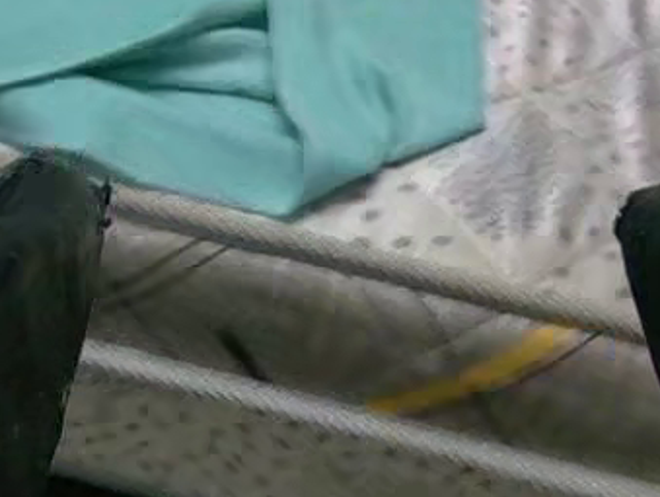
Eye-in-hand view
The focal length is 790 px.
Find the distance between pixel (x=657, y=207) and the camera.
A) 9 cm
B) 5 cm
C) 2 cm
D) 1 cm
A)
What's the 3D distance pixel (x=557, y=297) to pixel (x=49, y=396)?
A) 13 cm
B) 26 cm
B)
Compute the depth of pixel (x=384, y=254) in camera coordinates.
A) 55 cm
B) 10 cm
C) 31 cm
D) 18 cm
C)
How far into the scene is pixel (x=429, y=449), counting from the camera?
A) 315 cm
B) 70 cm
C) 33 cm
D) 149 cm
C)
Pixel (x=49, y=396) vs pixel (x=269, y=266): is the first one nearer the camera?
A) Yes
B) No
A)
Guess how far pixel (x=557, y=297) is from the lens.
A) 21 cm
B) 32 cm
B)
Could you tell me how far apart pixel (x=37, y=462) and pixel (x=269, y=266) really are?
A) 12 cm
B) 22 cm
B)
